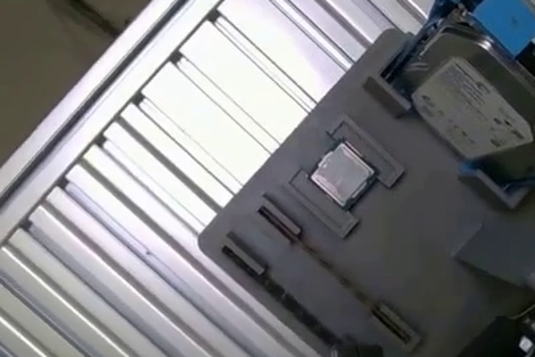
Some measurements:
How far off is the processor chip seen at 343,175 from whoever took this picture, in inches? about 14.0 in
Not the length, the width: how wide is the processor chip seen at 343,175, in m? about 0.036 m
